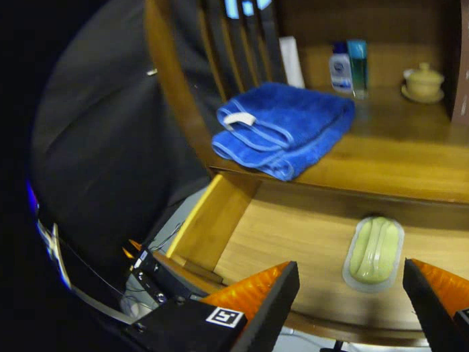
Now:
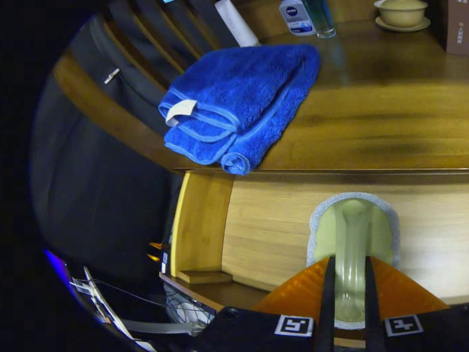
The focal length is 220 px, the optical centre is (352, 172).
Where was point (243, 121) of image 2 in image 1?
[296, 141]
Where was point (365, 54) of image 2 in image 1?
[390, 115]
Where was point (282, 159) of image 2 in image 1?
[315, 177]
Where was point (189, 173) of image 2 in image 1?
[221, 175]
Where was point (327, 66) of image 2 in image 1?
[357, 121]
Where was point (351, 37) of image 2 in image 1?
[379, 102]
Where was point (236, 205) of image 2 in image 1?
[248, 218]
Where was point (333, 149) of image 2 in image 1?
[356, 177]
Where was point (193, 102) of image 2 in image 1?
[252, 117]
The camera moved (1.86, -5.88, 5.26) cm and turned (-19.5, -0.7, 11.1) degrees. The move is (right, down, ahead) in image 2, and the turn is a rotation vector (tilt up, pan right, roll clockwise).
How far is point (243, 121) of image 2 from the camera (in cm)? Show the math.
In image 1: (296, 141)
Lens distortion: too large to triangulate
Estimated depth ≈ 17.9 cm
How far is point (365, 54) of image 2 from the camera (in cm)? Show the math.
In image 1: (390, 115)
Lens distortion: too large to triangulate
Estimated depth ≈ 25.9 cm
